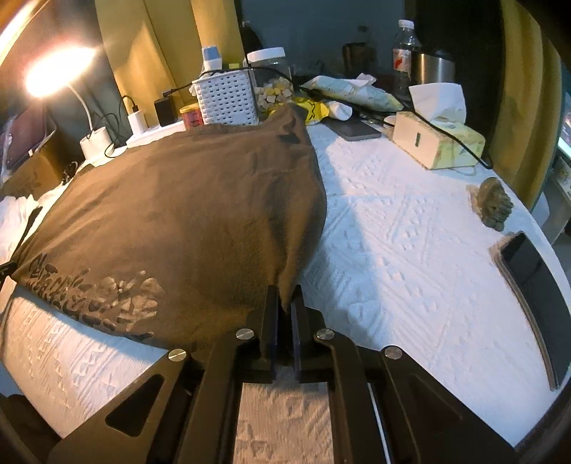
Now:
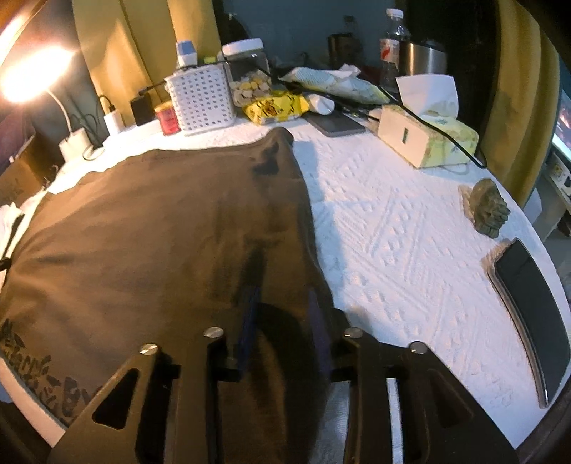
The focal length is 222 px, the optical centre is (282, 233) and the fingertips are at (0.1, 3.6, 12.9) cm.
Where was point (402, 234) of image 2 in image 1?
[417, 225]
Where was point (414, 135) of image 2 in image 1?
[425, 139]
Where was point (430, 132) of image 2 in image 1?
[440, 135]
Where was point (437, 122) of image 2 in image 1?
[447, 127]
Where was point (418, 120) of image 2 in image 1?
[429, 125]
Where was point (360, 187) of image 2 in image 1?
[379, 184]
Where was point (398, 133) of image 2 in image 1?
[411, 137]
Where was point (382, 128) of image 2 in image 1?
[396, 133]
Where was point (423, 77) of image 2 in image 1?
[433, 86]
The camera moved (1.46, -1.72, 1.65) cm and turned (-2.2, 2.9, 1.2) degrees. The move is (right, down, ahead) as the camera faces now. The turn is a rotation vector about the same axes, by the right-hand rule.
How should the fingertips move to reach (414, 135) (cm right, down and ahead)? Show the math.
Match in image 1: (425, 139)
Lens distortion: too large to triangulate
Depth ≈ 19.5 cm
Right of the camera ≈ 14.5 cm
Down from the camera ≈ -10.7 cm
From the fingertips = (right, down, depth) - fingertips = (14.5, -10.7, 19.5) - (0.1, 3.6, 12.9) = (14.4, -14.3, 6.6) cm
Between the fingers? no
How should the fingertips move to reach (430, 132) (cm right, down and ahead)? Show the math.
Match in image 1: (440, 135)
Lens distortion: too large to triangulate
Depth ≈ 17.7 cm
Right of the camera ≈ 15.7 cm
Down from the camera ≈ -10.7 cm
From the fingertips = (right, down, depth) - fingertips = (15.7, -10.7, 17.7) - (0.1, 3.6, 12.9) = (15.6, -14.3, 4.8) cm
Between the fingers? no
